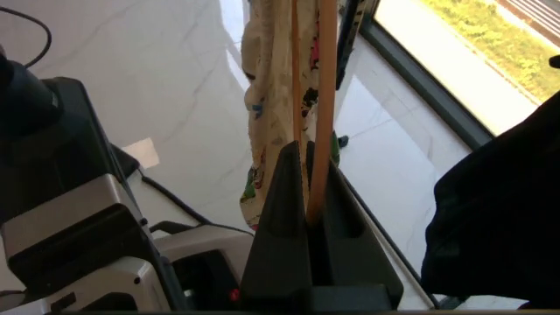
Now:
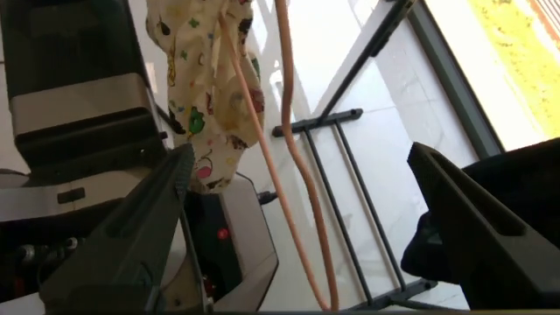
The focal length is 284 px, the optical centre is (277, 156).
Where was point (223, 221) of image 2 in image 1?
[233, 281]
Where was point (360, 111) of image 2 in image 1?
[345, 138]
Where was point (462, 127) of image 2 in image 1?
[449, 127]
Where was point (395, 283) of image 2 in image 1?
[427, 303]
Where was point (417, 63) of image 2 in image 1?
[388, 79]
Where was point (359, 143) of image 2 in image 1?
[353, 169]
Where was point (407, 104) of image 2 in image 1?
[389, 120]
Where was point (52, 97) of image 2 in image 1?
[36, 215]
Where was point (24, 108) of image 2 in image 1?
[13, 231]
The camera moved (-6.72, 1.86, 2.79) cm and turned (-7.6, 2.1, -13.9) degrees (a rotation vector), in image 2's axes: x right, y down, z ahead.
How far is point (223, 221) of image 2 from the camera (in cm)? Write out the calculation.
Same point in image 1: (233, 281)
Lens distortion: small
Corrected for the turn = (233, 281) rotated by (7.6, -2.1, 13.9) degrees = (201, 225)
Shift in x = 201 - 223 = -22 px
Pixels from centre = 201 - 277 = -76 px
Depth = (focal length * move right - pixels from centre * move ahead) / shift = (284 * (-6.72) - (-76) * 2.79) / (-22) = (-1908.48 - (-212.04)) / (-22) = -1696.44 / (-22) = 77.1 cm
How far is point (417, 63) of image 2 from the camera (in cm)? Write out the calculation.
Same point in image 1: (388, 79)
Lens distortion: small
Corrected for the turn = (388, 79) rotated by (7.6, -2.1, 13.9) degrees = (400, 68)
Shift in x = 400 - 417 = -17 px
Pixels from centre = 400 - 277 = 123 px
Depth = (focal length * move right - pixels from centre * move ahead) / shift = (284 * (-6.72) - 123 * 2.79) / (-17) = (-1908.48 - 343.17) / (-17) = -2251.65 / (-17) = 132.5 cm
